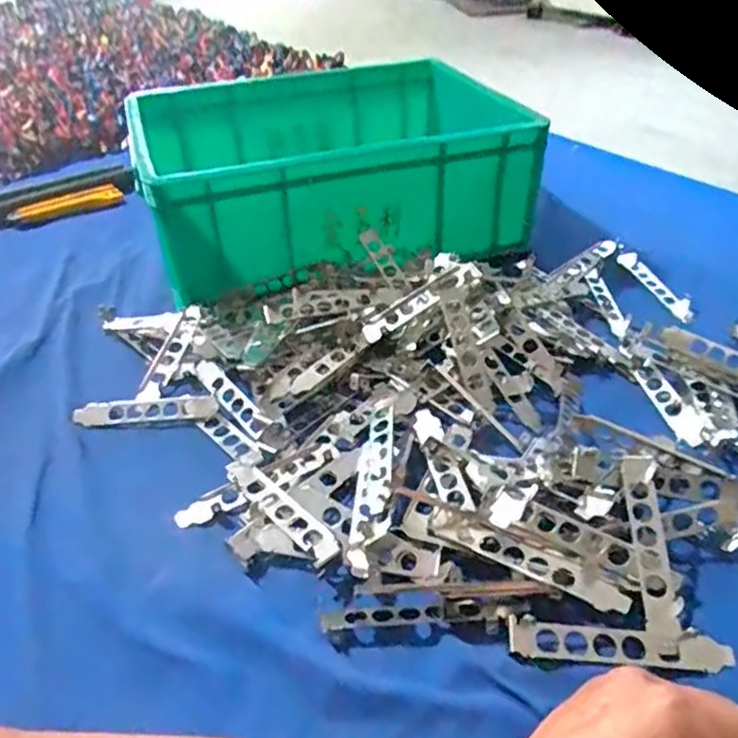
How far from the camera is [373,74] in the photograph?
86.0cm

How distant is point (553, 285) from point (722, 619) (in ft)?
1.16

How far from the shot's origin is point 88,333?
0.65m

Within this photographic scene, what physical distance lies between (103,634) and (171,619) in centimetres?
3.8

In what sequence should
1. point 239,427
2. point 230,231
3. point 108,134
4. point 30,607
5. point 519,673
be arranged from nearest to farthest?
point 519,673, point 30,607, point 239,427, point 230,231, point 108,134

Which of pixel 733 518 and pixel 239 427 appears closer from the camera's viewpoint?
pixel 733 518

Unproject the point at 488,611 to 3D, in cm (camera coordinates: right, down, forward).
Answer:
(6.9, 14.0, 37.9)

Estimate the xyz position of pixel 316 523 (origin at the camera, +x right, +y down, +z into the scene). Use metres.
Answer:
(-0.034, 0.101, 0.428)

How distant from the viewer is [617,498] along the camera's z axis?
41.8cm

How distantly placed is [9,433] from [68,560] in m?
0.15

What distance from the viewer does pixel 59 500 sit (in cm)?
46.4

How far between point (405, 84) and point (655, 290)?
0.44m

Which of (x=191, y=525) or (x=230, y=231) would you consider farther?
(x=230, y=231)

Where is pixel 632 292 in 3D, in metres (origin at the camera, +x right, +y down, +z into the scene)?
(0.265, -0.077, 0.661)

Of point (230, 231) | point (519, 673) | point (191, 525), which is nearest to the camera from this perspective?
point (519, 673)

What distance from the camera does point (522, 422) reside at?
1.694ft

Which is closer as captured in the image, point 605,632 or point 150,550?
point 605,632

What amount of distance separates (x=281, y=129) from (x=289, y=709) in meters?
0.72

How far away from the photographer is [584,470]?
436 millimetres

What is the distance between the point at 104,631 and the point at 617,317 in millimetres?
498

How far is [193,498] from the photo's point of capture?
1.522 feet

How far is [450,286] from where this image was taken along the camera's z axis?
1.821 ft

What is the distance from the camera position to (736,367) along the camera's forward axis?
0.54 m
